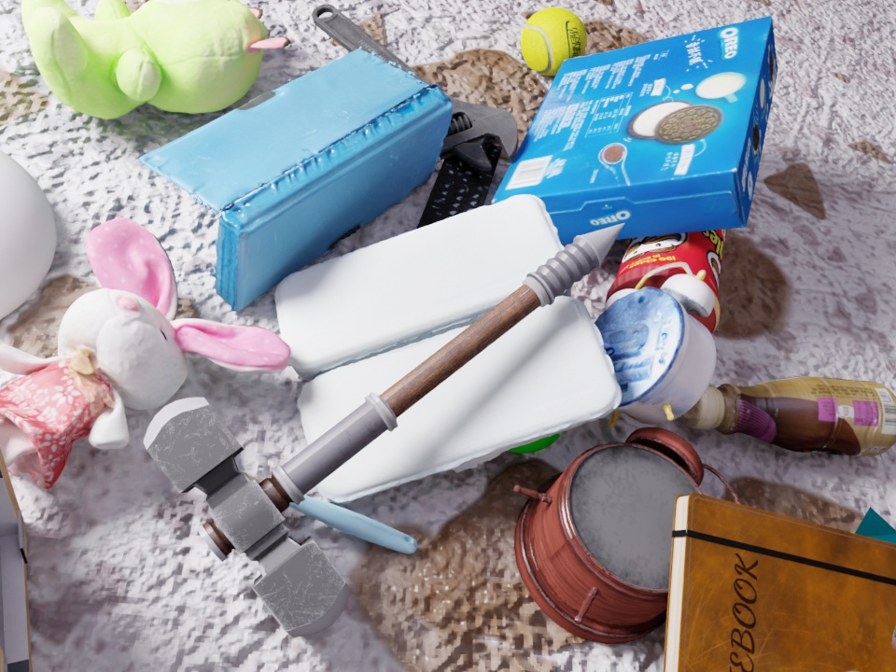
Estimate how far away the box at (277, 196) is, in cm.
65.9
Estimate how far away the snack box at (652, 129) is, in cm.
73.0
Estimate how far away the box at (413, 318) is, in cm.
57.8
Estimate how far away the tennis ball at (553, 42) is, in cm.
86.2
